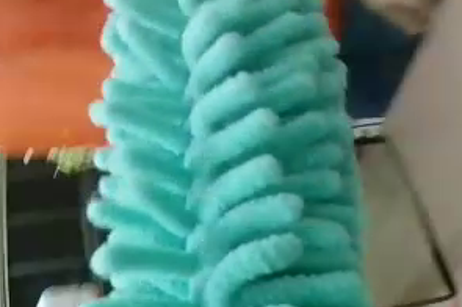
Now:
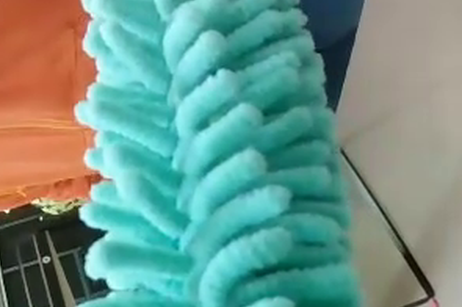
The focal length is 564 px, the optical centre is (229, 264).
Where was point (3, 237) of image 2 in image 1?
[14, 187]
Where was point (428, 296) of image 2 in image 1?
[449, 294]
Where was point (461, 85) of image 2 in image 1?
out of view
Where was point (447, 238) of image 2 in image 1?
out of view
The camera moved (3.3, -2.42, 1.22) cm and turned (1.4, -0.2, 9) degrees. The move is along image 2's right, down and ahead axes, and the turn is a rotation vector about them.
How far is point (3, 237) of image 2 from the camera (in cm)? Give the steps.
In image 1: (14, 187)
Lens distortion: too large to triangulate
Depth ≈ 632.4 cm
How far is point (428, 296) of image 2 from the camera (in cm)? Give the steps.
In image 1: (449, 294)
Lens distortion: too large to triangulate
Depth ≈ 52.8 cm
